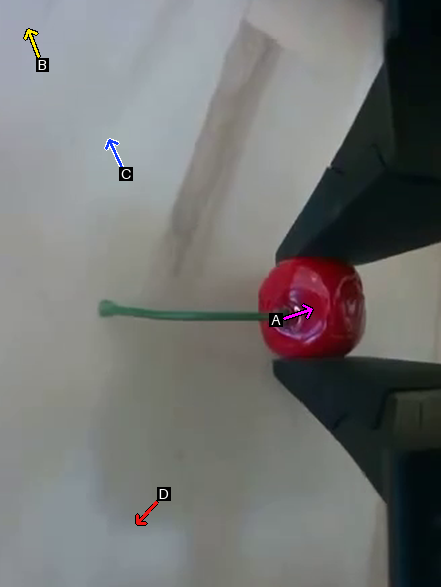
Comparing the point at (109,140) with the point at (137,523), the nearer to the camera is the point at (137,523).
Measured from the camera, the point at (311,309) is 9 centimeters away.
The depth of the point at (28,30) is 11 centimeters.
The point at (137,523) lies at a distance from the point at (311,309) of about 6 centimeters.
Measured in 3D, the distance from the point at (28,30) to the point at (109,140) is 3 centimeters.
